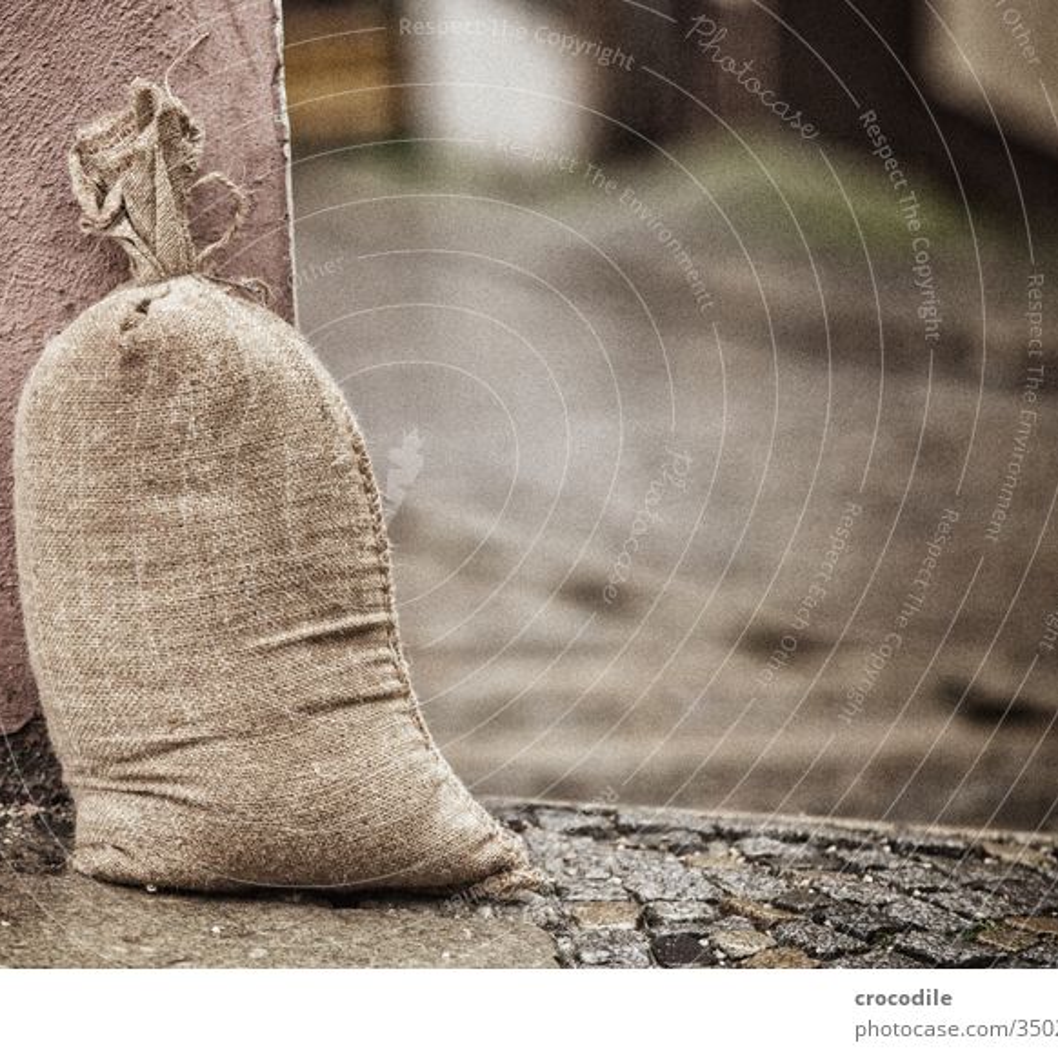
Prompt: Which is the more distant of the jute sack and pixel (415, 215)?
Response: Pixel (415, 215) lies farther out.

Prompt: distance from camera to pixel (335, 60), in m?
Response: 1.61 metres, roughly.

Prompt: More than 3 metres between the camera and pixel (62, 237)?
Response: nope

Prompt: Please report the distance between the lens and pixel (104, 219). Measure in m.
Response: Roughly 1.44 metres from the viewpoint.

